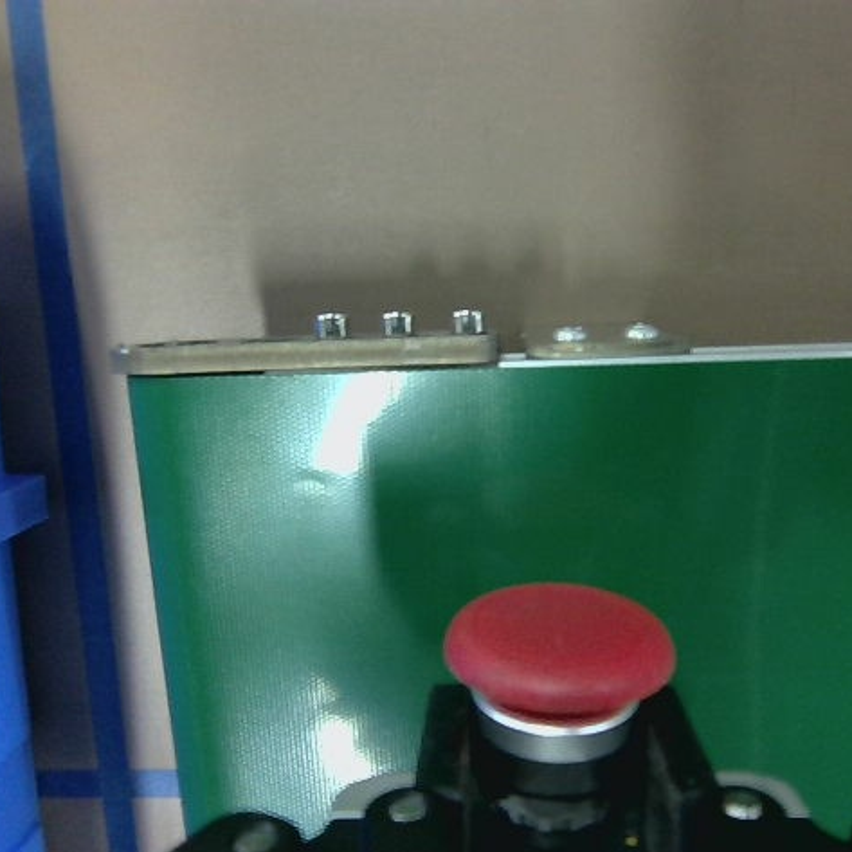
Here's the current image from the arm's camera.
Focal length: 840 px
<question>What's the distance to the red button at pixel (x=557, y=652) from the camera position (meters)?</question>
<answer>The depth is 0.141 meters.</answer>
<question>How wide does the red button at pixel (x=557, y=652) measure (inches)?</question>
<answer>Roughly 1.6 inches.</answer>
